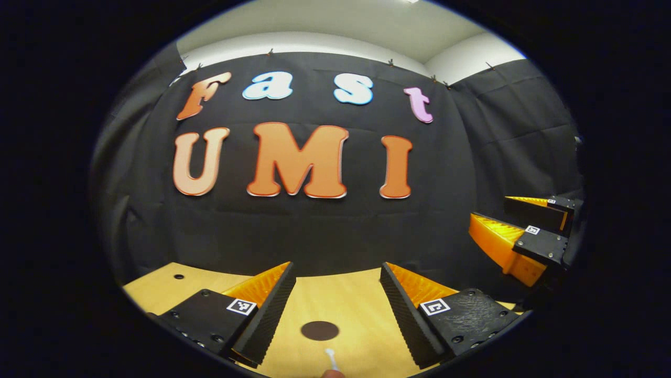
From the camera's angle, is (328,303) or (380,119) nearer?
(328,303)

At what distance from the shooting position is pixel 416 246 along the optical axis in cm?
72.9

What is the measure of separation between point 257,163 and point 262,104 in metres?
0.33

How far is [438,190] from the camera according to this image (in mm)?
747

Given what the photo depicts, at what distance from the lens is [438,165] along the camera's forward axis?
76.2 cm

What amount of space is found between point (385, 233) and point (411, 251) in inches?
7.52

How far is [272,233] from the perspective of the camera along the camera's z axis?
0.63 meters

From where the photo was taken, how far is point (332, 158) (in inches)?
26.32

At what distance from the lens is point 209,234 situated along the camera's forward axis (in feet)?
1.86

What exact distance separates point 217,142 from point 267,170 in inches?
11.31

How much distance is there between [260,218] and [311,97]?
0.65 m

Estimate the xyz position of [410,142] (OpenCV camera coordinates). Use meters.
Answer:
(0.381, -0.285, 0.749)

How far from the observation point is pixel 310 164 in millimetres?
653

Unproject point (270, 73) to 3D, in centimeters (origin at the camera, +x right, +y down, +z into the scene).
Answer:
(-34.6, -72.3, 62.7)

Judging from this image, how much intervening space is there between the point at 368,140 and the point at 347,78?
1.452 feet

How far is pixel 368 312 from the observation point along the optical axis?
41.1 centimetres

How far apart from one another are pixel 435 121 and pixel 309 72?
2.587 ft

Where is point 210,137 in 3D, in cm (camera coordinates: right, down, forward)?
(-55.0, -27.8, 55.6)

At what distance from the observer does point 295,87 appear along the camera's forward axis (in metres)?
0.66

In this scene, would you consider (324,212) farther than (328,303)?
Yes
